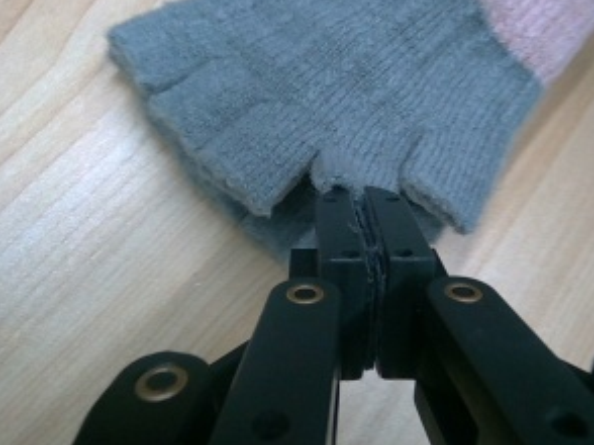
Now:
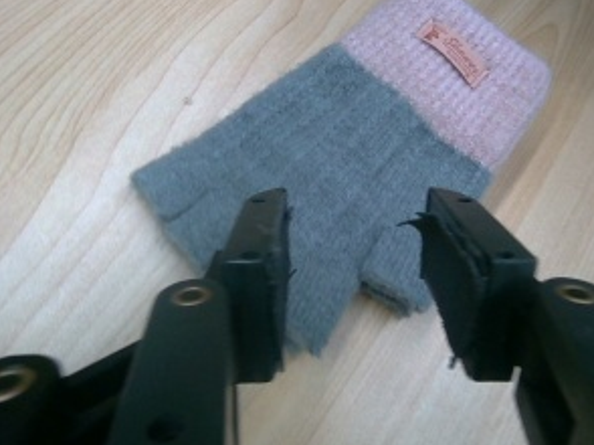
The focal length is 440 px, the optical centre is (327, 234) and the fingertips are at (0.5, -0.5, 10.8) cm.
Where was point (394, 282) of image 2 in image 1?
[440, 192]
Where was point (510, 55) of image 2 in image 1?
out of view
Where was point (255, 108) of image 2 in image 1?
out of view
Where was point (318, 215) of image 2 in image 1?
[351, 99]
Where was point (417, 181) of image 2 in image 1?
[461, 82]
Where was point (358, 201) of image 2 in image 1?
[400, 90]
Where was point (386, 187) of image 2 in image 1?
[430, 81]
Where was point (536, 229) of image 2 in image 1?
[572, 166]
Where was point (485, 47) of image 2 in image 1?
out of view
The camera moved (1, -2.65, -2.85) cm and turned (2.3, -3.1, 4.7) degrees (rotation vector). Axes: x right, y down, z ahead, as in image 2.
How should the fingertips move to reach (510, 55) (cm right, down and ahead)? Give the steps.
Same point in image 1: out of view, so can't triangulate
Depth by eye ≈ 18.3 cm
Right of the camera = (x - centre x) * depth / focal length = (510 - 327) * 18.3 / 440 = 7.6 cm
Down from the camera = (y - centre y) * depth / focal length = (55 - 234) * 18.3 / 440 = -7.4 cm
From the fingertips = (right, down, depth) - fingertips = (7.6, -7.4, 18.3) - (0.5, -0.5, 10.8) = (7.1, -6.9, 7.5) cm
Would closing now pinch that exact spot? no
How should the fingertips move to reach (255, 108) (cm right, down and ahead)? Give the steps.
Same point in image 1: out of view, so can't triangulate
Depth by eye ≈ 18.3 cm
Right of the camera = (x - centre x) * depth / focal length = (255 - 327) * 18.3 / 440 = -3.0 cm
Down from the camera = (y - centre y) * depth / focal length = (108 - 234) * 18.3 / 440 = -5.2 cm
From the fingertips = (right, down, depth) - fingertips = (-3.0, -5.2, 18.3) - (0.5, -0.5, 10.8) = (-3.5, -4.7, 7.5) cm
Would closing now pinch that exact spot? no
